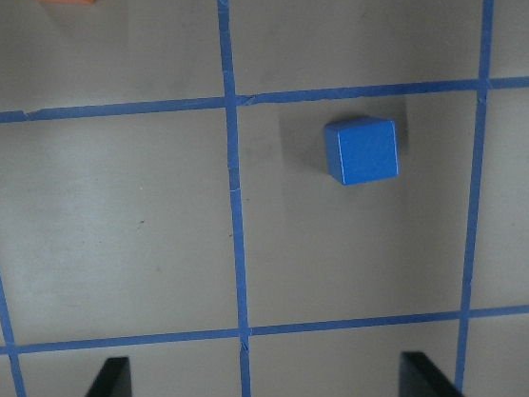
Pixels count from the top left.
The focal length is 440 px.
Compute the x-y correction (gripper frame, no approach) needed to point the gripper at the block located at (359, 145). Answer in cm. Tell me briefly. Go 9.7 cm to the right and 8.4 cm up.
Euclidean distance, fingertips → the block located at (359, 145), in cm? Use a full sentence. The block located at (359, 145) is located 25.9 cm from the end effector's fingertips.
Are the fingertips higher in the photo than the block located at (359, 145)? No.
